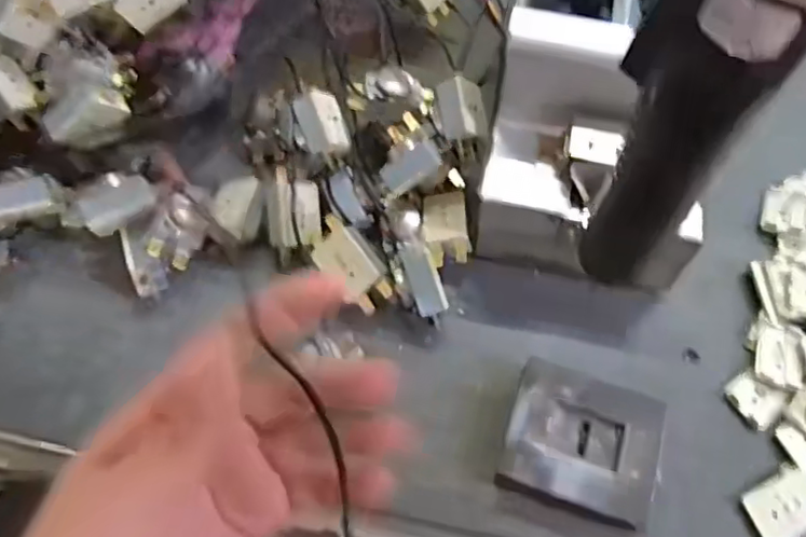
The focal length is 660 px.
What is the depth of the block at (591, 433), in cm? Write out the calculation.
Opposite edges: (509, 418), (659, 468)
Physical size ≈ 8.6 cm
Size in the image = √((659 - 509)² + (468 - 418)²) = 158 px
Depth = focal length × physical size / size in the image = 660 × 8.6 / 158 = 35.9 cm
